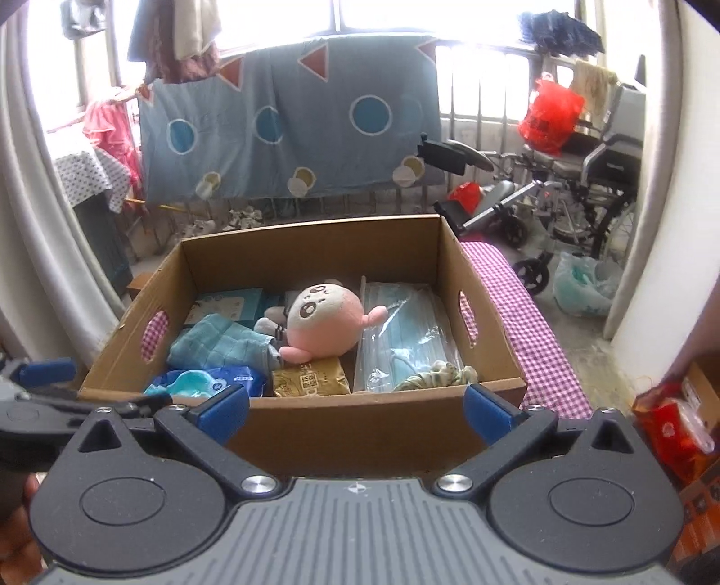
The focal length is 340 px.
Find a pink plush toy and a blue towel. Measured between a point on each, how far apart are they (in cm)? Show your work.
Pink plush toy: pixel (326, 317), depth ≈ 35.0 cm
Blue towel: pixel (216, 342), depth ≈ 38.4 cm
Difference in the image plane ≈ 14.3 cm
Depth difference = 38.4 - 35.0 = 3.4 cm
Distance = sqrt(difference in the image plane^2 + depth difference^2) = sqrt(14.3^2 + 3.4^2) = 14.7 cm
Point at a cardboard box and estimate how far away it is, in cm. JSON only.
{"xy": [418, 433], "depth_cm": 23.3}
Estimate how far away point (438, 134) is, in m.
1.495
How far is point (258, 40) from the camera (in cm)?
135.5
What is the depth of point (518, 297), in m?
0.463
